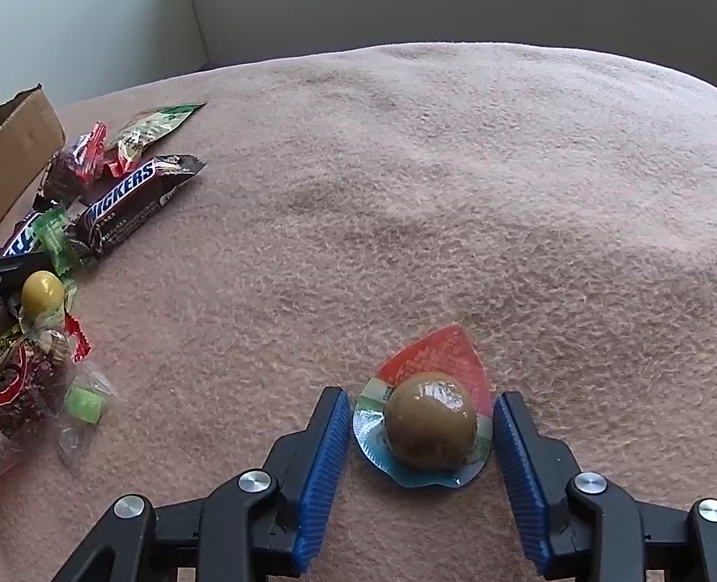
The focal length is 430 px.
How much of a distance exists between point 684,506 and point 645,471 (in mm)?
18

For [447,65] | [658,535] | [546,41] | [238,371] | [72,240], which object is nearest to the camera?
[658,535]

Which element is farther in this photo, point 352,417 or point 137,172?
point 137,172

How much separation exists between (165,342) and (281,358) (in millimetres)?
53

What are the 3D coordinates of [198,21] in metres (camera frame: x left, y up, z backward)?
(0.345, 0.541, -0.703)

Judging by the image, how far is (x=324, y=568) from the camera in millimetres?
100

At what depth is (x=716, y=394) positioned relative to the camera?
0.331 ft

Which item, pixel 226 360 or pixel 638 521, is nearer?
pixel 638 521

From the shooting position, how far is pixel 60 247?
0.650ft

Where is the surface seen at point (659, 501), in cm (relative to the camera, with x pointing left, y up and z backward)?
(-8.4, -6.2, -8.9)

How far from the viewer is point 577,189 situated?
0.541ft

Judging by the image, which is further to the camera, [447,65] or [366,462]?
[447,65]

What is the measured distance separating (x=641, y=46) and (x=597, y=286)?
0.650 m

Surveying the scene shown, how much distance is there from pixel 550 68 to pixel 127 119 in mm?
340

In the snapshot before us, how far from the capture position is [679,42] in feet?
1.503

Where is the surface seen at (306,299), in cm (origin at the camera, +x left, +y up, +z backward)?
(1.9, -0.3, -15.8)

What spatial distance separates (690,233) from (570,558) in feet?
0.494

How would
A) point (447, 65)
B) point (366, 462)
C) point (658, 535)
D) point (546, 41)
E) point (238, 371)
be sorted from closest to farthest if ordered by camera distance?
point (658, 535)
point (366, 462)
point (238, 371)
point (447, 65)
point (546, 41)

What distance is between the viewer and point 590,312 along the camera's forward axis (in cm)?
12.9

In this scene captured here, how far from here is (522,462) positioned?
81 millimetres

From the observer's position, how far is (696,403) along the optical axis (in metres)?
0.102

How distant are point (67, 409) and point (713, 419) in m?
0.240

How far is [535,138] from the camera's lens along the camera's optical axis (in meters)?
0.195
